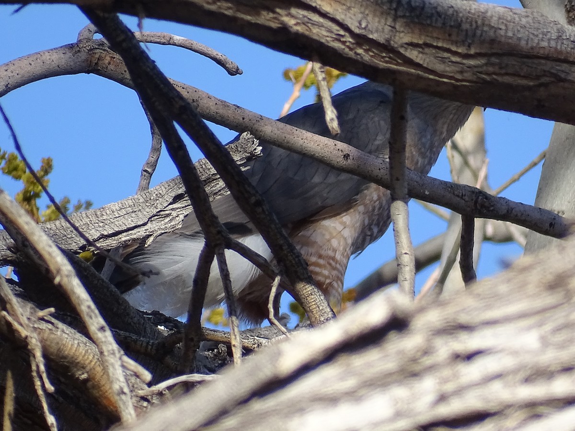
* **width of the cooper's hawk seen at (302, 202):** 124 millimetres
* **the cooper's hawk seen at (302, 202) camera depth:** 761 millimetres
